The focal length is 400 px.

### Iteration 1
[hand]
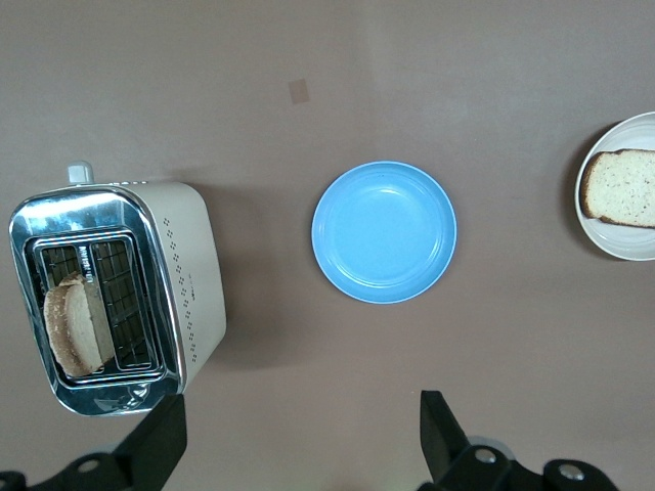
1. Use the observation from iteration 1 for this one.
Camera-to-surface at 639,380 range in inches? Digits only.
23.7

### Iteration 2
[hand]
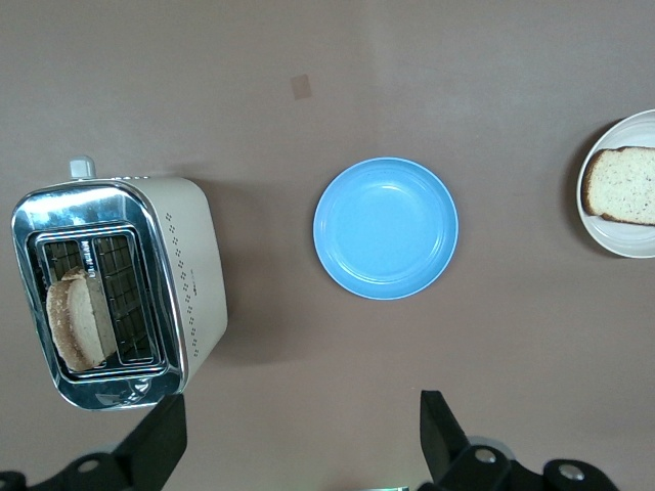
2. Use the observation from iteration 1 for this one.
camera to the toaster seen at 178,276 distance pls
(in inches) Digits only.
17.0

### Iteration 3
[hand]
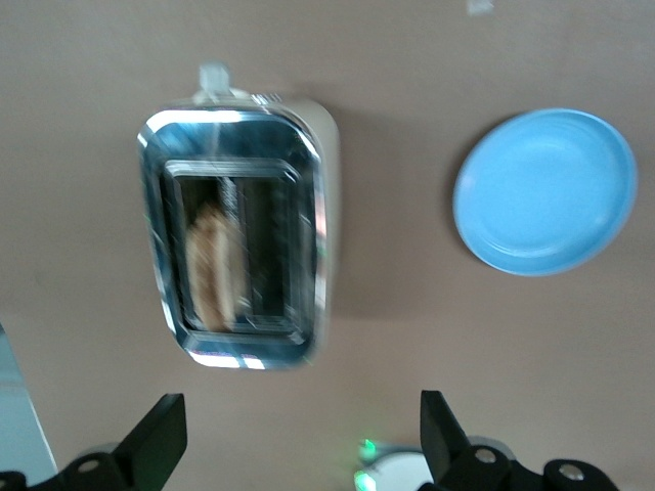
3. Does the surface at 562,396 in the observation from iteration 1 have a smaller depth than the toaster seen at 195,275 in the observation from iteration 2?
Nope
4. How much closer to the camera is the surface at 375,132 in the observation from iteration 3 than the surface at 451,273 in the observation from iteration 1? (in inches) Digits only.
4.3

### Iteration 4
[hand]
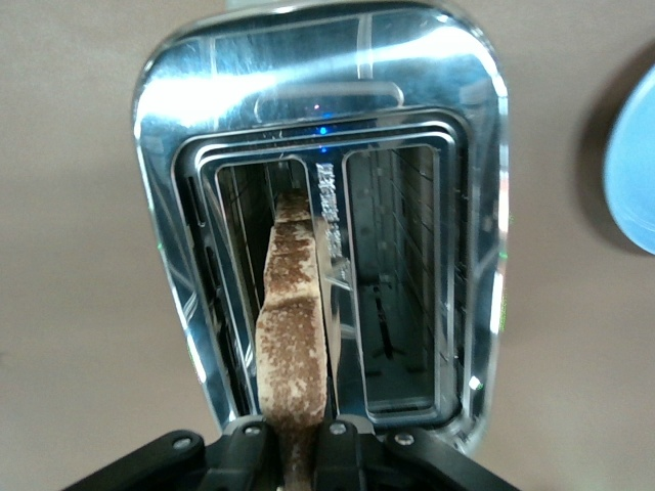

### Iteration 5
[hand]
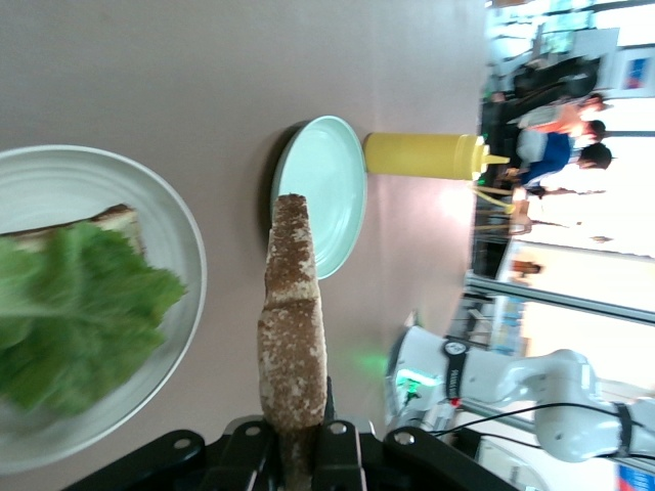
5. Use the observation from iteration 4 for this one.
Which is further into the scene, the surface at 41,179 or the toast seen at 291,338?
surface at 41,179
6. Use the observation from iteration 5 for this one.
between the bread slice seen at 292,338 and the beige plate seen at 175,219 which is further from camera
beige plate
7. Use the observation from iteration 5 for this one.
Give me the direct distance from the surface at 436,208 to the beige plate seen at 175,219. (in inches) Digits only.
32.2
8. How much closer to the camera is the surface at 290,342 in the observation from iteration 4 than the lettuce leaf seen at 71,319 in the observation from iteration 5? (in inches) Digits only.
4.3
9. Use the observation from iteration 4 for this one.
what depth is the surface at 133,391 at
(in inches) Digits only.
17.1
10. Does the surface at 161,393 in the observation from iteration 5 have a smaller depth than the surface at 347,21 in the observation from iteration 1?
Yep
